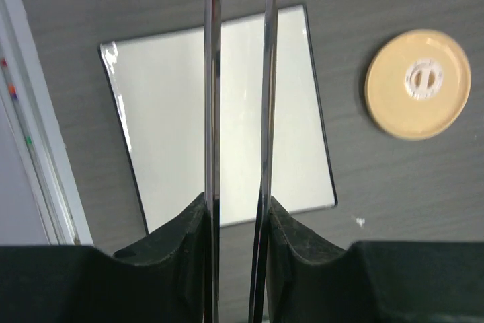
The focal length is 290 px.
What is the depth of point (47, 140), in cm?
33.5
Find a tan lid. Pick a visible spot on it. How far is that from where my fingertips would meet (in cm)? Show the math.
Where the fingertips would meet: pixel (235, 198), depth ≈ 14.9 cm
Tan lid: pixel (417, 80), depth ≈ 31.8 cm
Forward = object depth - fingertip depth = 31.8 - 14.9 = 16.9 cm
Right of the fingertips ≈ 19.8 cm
Down from the fingertips ≈ -10.9 cm
Straight-line distance = √(forward² + right² + down²) = √(16.9² + 19.8² + (-10.9)²) = 28.2 cm
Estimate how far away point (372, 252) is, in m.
0.033
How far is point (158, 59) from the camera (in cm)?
30.1
